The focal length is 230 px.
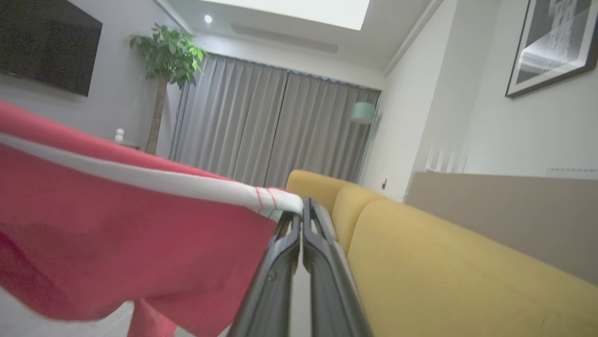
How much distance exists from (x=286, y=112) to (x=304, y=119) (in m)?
0.288

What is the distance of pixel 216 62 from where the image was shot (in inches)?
133.85

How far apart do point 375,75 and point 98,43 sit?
3161 millimetres

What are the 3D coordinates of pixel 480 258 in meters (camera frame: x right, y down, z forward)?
(0.360, 0.143, 0.450)

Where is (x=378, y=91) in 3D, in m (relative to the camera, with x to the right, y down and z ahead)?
(1.129, -1.363, 3.281)

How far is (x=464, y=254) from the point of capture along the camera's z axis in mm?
485

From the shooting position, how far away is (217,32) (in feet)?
10.900

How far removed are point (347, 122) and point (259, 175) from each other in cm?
150.4

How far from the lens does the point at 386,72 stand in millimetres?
3064

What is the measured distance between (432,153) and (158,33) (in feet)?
10.089

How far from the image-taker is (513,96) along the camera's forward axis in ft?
3.682

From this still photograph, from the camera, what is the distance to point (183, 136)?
3.501 metres

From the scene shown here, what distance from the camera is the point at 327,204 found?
2508 millimetres

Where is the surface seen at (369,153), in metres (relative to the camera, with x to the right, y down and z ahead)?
(0.916, -0.440, 3.011)

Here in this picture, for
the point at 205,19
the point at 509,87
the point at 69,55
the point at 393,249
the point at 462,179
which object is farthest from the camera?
the point at 205,19

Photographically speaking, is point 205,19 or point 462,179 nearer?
point 462,179

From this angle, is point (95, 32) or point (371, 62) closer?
point (95, 32)

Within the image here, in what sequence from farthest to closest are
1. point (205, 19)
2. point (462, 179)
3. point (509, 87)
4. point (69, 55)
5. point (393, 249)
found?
1. point (205, 19)
2. point (69, 55)
3. point (509, 87)
4. point (462, 179)
5. point (393, 249)

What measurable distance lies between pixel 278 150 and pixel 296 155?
28.0cm

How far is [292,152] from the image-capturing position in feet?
11.204

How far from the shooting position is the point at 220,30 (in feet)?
10.652

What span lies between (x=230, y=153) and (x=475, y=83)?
2.987m

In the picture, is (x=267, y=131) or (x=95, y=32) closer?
(x=95, y=32)
